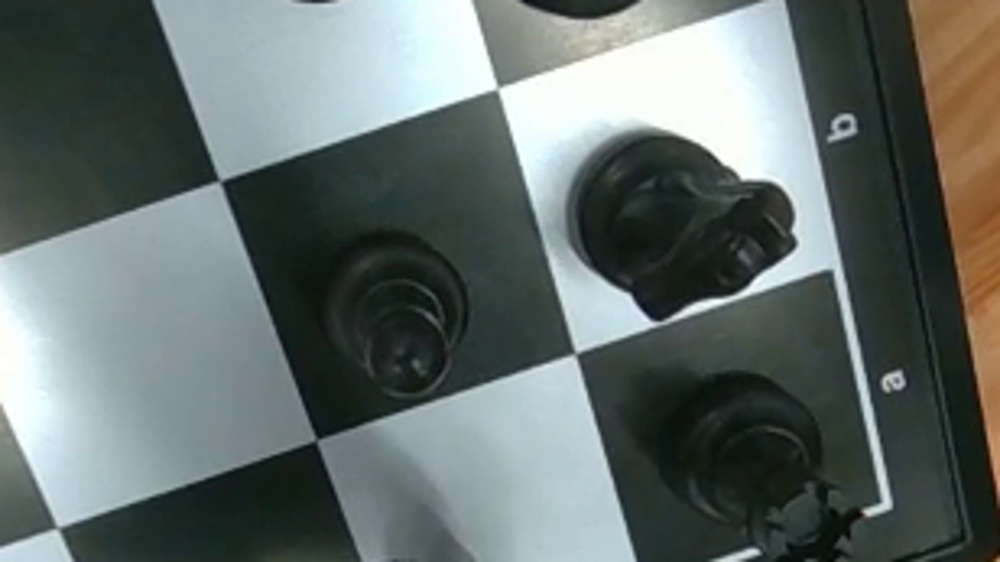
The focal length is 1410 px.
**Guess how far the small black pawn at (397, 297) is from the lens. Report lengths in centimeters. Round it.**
15cm

